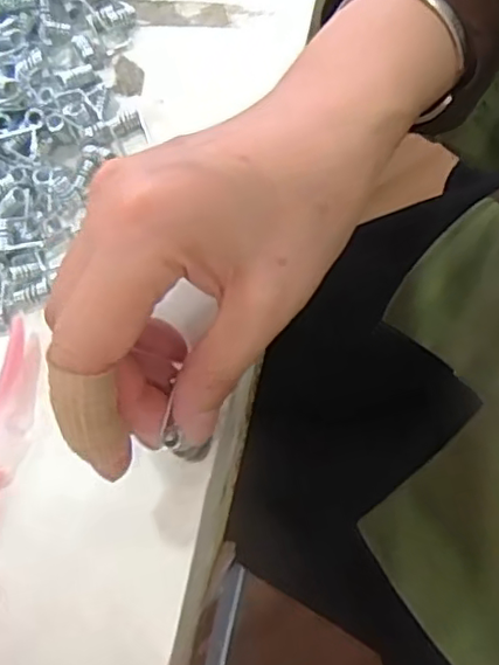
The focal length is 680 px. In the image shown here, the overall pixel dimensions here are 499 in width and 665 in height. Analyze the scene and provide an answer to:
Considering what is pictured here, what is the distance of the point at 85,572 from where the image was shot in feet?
0.815

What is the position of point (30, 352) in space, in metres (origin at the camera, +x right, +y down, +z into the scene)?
(-0.083, 0.007, 0.276)

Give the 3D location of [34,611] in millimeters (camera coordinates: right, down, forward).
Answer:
(-72, 94, 247)

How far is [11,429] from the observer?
26.4cm

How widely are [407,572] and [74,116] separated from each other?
0.310 metres

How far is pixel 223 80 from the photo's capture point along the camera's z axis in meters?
0.301

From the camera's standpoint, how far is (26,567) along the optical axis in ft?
0.826

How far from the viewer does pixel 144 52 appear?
0.311 meters

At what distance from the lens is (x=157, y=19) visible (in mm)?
316

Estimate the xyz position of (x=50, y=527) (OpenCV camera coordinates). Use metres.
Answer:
(-0.069, 0.068, 0.254)

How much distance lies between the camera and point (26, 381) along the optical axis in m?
0.272

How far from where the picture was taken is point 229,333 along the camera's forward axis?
0.210 m

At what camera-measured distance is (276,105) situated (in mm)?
210
